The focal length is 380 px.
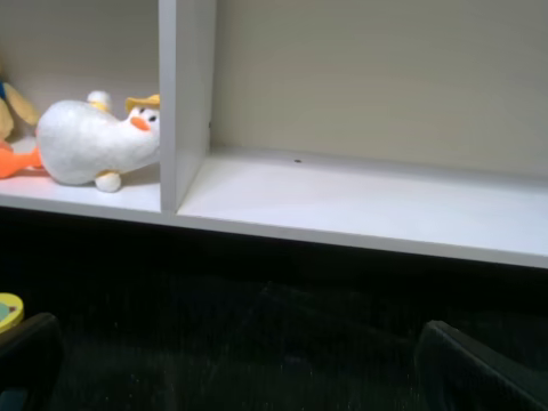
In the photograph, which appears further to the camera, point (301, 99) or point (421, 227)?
point (301, 99)

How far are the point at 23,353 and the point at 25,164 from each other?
31.5cm

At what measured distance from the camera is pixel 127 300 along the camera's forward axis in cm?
34.3

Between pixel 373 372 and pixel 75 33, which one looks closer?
pixel 373 372

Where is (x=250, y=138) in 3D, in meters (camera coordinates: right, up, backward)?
(-0.030, 0.082, -0.461)

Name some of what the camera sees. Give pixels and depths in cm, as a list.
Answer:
- white plush duck (95, 140): 30.3 cm

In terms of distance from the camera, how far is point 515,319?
0.38m

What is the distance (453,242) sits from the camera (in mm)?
321

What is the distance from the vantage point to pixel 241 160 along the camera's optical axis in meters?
0.43

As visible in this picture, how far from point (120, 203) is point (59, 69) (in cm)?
21.4

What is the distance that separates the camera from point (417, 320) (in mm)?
364

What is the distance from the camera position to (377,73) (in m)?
0.43

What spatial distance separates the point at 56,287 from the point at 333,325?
0.27 meters

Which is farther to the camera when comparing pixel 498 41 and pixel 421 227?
pixel 498 41

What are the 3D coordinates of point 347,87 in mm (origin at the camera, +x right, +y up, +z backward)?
(82, 134, -433)

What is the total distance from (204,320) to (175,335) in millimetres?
30

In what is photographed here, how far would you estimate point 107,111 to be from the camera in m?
0.33

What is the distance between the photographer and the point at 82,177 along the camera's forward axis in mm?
321
